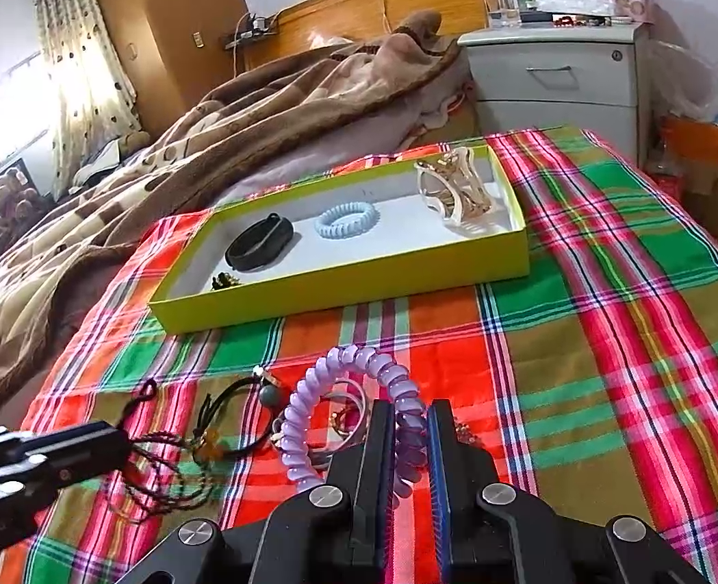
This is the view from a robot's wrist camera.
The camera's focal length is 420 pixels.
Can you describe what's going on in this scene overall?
A black gripper is at a purple spiral hair tie above a colourful plaid cloth, with cord bracelets lying nearby. Behind it is a shallow yellow-green tray holding a few accessories, including a light blue coil and a cream hair clip. The room looks like a bedroom, with a bed under a brown patterned blanket and a drawer cabinet in the background.

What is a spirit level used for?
It is used to check whether a surface is perfectly horizontal or vertical.

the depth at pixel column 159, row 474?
210 mm.

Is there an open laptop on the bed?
No, there isn't one.

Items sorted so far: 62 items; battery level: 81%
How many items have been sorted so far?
So far, 62 items have been sorted.

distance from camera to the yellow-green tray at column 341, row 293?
268 mm.

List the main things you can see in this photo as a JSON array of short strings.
["purple spiral hair tie", "black gripper jaws", "yellow-green tray", "light blue spiral hair tie", "black band", "cream hair clip", "cord bracelets", "plaid cloth", "brown patterned blanket", "drawer cabinet", "curtain"]

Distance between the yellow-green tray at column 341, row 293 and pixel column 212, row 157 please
550 mm.

